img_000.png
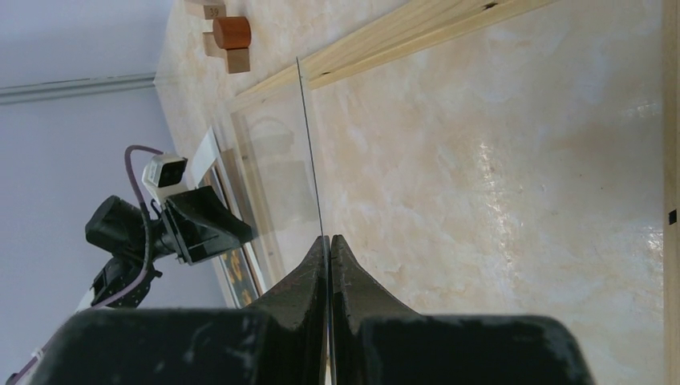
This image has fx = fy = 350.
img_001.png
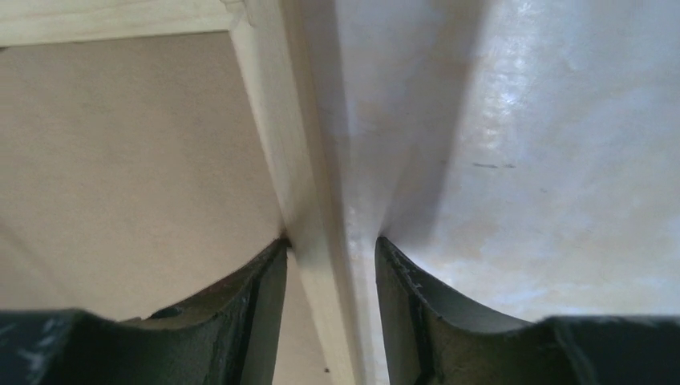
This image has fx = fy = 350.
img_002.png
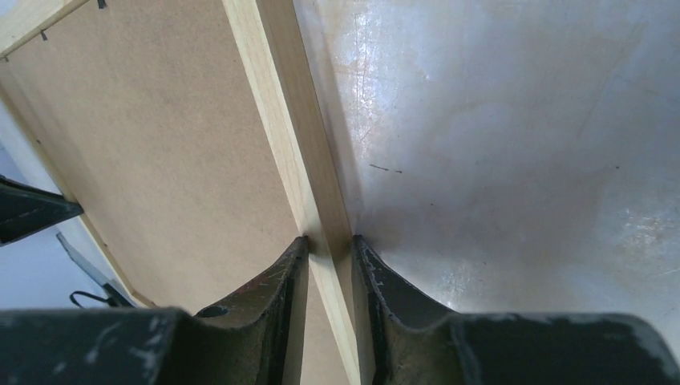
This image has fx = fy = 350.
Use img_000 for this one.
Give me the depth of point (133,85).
35.9 in
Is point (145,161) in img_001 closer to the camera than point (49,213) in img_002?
Yes
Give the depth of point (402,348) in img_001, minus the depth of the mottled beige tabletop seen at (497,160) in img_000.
-3.0 in
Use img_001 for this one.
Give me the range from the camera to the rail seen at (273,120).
4.4 in
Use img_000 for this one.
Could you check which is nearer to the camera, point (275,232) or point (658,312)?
Point (658,312)
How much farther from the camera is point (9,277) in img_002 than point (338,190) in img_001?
23.0 in
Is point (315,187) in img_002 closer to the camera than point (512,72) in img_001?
No
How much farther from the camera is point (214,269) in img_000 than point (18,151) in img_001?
33.9 in
